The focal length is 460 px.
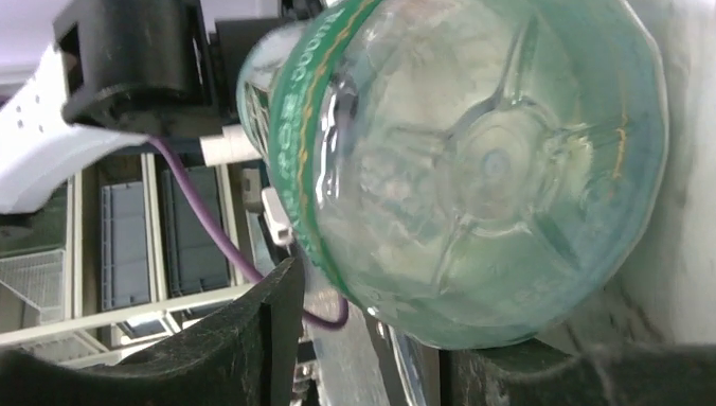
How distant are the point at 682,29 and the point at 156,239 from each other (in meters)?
2.064

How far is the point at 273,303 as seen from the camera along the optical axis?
11.1cm

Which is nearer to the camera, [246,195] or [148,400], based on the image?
[148,400]

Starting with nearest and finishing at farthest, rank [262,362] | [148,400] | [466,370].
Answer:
[148,400], [466,370], [262,362]

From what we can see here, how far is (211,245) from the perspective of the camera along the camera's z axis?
1.962m

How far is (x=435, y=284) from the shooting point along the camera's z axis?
7.8cm

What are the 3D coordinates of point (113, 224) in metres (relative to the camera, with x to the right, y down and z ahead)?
(-1.028, 0.090, 1.971)

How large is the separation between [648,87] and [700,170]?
1.7 centimetres

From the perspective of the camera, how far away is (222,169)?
2156 millimetres

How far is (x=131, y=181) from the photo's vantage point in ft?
6.705

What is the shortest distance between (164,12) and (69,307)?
1.899 metres

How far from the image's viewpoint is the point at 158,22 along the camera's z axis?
261 millimetres

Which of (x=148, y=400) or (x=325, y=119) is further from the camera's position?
(x=325, y=119)

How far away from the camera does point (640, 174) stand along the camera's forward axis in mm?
72

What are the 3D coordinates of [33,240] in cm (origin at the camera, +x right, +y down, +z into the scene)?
(-132.5, 15.2, 191.6)

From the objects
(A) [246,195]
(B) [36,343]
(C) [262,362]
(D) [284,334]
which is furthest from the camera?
(A) [246,195]

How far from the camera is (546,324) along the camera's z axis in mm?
81

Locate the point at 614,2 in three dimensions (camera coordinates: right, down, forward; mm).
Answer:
(41, -32, 71)

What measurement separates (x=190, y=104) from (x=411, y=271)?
0.233 meters

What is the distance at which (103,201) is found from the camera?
2.007 meters

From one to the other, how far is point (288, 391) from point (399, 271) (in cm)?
6.8

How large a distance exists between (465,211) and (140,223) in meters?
2.120

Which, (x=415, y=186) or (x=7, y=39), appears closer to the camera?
(x=415, y=186)
